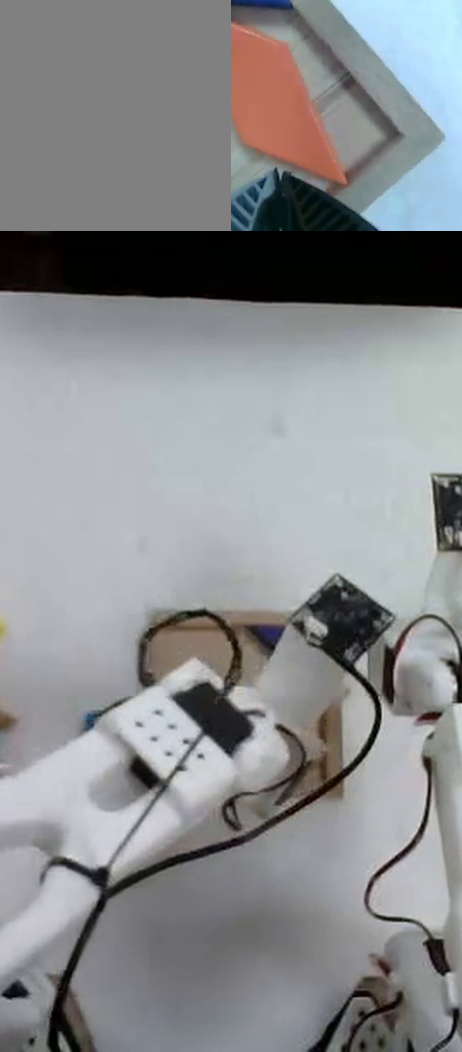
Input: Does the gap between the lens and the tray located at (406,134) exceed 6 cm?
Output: Yes
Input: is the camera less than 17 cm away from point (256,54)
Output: Yes
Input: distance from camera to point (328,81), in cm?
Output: 13.8 cm
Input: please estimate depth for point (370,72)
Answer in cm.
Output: 13.6 cm
